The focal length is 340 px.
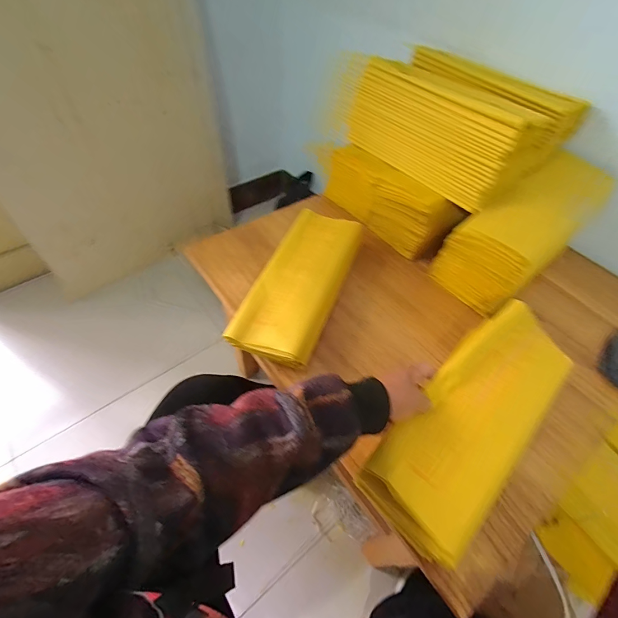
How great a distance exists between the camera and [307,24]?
1.147 meters

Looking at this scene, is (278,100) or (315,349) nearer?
(315,349)

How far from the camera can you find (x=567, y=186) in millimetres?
603

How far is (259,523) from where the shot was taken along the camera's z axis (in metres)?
0.765

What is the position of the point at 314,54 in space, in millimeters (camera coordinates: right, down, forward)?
(21, -902, 1211)

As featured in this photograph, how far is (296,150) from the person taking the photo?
1.361m

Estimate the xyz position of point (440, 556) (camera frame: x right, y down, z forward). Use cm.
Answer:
(13.1, 24.5, 34.0)

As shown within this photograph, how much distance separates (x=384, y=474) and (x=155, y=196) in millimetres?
1094

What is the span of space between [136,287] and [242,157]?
595 millimetres

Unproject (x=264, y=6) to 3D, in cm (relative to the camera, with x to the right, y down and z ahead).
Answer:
(-13.5, -91.6, 103.9)

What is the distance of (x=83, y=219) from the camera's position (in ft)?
3.342

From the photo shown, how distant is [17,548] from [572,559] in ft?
2.887

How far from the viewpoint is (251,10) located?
1017 mm

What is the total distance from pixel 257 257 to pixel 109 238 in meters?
0.722

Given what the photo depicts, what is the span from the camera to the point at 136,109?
2.920ft

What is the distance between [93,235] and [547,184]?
119.2 centimetres

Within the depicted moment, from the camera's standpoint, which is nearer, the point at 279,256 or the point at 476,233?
the point at 476,233

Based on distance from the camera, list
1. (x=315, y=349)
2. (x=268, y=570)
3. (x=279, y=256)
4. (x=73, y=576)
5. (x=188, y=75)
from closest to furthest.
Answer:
(x=73, y=576) < (x=315, y=349) < (x=279, y=256) < (x=268, y=570) < (x=188, y=75)

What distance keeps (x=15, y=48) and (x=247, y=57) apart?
676 mm

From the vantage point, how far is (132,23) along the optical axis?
0.793m

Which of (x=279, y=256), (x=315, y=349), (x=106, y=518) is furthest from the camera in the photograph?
(x=279, y=256)

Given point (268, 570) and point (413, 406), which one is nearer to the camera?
point (413, 406)

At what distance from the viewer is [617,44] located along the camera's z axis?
1124 millimetres
